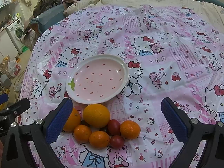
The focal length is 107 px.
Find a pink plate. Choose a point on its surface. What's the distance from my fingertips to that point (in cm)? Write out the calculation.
Where the fingertips would meet: at (117, 97), depth ≈ 12.9 cm
Pink plate: at (98, 78), depth ≈ 33.9 cm
Forward = object depth - fingertip depth = 33.9 - 12.9 = 21.0 cm
Right of the fingertips ≈ -6.2 cm
Down from the fingertips ≈ -0.3 cm
Total distance = sqrt(forward^2 + right^2 + down^2) = sqrt(21.0^2 + (-6.2)^2 + (-0.3)^2) = 21.9 cm
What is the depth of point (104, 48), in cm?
42.6
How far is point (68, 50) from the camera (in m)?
0.460
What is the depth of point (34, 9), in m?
0.665
